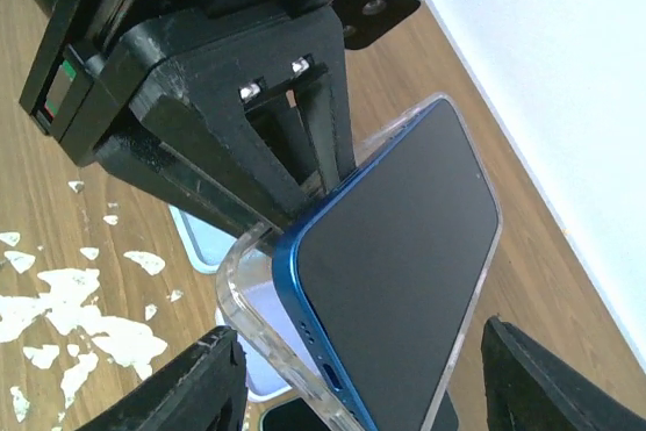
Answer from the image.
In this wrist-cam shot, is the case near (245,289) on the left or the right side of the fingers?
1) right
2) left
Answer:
2
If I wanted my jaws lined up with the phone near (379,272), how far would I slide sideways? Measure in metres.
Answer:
0.004 m to the right
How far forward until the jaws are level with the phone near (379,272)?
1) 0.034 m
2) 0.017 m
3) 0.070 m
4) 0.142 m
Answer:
1
